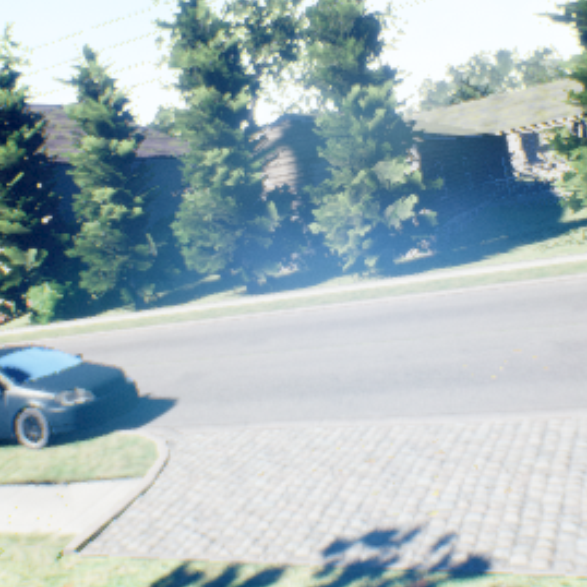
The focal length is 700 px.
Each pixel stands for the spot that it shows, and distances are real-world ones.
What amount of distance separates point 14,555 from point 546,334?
907 cm

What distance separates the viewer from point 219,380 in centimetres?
1483

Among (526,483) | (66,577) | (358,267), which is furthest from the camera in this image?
(358,267)

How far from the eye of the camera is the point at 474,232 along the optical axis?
100 ft

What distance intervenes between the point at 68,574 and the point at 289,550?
244 centimetres

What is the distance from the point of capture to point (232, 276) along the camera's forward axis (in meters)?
32.4

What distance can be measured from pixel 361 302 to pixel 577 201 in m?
7.98

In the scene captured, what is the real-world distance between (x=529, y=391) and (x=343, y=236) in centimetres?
1452

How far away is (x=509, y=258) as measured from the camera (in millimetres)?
22409

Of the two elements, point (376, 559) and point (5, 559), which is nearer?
point (376, 559)

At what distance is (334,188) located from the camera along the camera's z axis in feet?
80.4

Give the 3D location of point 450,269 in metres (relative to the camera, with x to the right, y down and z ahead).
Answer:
(5.24, -0.89, 22.76)

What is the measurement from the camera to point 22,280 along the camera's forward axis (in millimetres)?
31903

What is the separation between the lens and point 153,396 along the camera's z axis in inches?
585

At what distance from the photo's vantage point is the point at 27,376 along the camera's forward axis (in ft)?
42.5

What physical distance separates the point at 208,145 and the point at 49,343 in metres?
8.87

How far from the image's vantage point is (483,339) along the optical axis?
1346 cm

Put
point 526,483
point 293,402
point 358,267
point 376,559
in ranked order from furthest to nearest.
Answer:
point 358,267 → point 293,402 → point 526,483 → point 376,559

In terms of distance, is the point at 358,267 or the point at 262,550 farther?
the point at 358,267

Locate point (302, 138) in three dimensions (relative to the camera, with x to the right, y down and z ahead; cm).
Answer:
(44, -661, 2871)

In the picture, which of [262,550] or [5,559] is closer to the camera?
[262,550]

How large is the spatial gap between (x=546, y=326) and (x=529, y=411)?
14.6 feet

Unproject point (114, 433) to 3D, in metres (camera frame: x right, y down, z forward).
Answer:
(-2.93, 2.23, 12.48)
